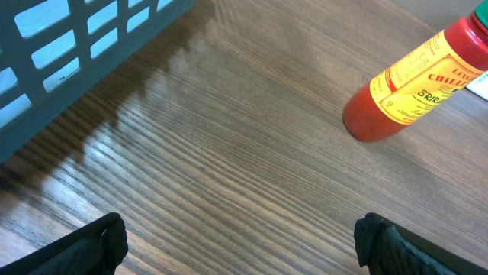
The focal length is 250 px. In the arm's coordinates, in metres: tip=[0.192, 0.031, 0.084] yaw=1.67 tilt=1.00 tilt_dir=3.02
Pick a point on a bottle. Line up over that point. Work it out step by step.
Bottle: at (446, 63)
Going straight down, the gripper lands at: (199, 248)
Error right in the image ≈ 0.163 m
Error up in the image ≈ 0.130 m
Image right, in the arm's axes = (cos(yaw), sin(yaw)) = (cos(1.67), sin(1.67)) = (-0.099, 0.995)
Image up, in the arm's axes = (-sin(yaw), cos(yaw)) = (-0.995, -0.099)
Move = error right * image right + error up * image up = 0.163 * (-0.099, 0.995) + 0.130 * (-0.995, -0.099) = (-0.145, 0.149) m
Target = tip + move = (0.192, 0.031) + (-0.145, 0.149) = (0.047, 0.180) m
Length of the move = sqrt((-0.145)^2 + 0.149^2) = 0.208 m
Lined up to begin with (within 0.02 m)? 0.208 >= 0.02, so no
